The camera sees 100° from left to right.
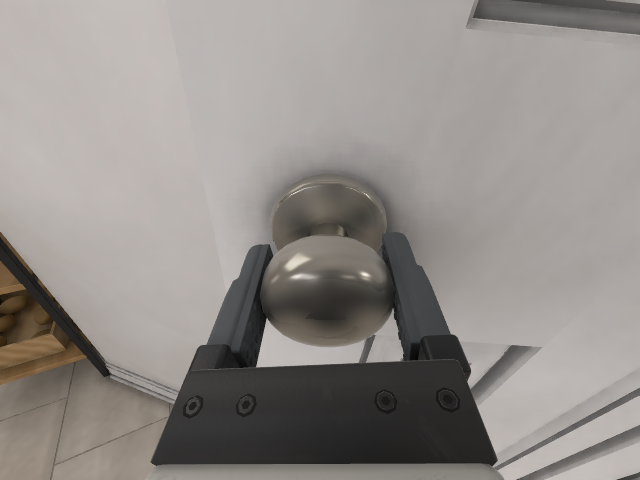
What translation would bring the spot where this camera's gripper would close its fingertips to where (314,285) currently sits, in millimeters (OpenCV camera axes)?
(-5, 10, -40)

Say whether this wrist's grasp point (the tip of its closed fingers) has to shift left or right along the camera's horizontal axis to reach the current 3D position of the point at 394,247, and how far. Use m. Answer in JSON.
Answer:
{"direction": "right", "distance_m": 0.028}

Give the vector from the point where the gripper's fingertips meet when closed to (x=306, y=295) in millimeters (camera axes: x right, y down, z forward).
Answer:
(-8, 13, -39)

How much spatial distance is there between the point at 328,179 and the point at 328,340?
0.071 meters

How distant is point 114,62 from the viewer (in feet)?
0.918

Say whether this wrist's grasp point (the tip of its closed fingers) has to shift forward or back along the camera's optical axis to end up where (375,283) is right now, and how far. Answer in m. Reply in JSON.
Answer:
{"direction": "back", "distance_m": 0.037}

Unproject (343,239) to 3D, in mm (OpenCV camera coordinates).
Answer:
(9, 0, 98)

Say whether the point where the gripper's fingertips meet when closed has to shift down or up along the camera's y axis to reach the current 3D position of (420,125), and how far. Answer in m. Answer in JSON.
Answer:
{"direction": "up", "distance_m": 0.055}

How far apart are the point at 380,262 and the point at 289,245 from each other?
1.36 inches

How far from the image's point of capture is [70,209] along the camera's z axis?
1.514ft

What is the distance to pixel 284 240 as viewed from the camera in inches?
5.70

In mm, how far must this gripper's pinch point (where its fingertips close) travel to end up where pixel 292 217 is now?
25

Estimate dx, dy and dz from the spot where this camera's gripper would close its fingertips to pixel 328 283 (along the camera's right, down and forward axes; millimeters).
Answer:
(0, 9, -41)

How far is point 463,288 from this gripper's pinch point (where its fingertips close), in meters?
0.105

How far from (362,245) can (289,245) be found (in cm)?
2.7

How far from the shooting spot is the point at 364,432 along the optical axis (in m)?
0.054

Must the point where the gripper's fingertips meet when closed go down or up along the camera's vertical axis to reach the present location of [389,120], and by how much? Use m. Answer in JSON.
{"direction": "up", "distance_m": 0.057}

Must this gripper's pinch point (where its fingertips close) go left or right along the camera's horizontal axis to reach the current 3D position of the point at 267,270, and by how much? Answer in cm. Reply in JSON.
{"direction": "left", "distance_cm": 2.3}

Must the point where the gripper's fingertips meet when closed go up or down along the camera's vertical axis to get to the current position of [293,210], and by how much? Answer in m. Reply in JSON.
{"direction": "up", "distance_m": 0.020}

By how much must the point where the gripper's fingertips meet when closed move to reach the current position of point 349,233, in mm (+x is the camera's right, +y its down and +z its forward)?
(12, -9, 7)
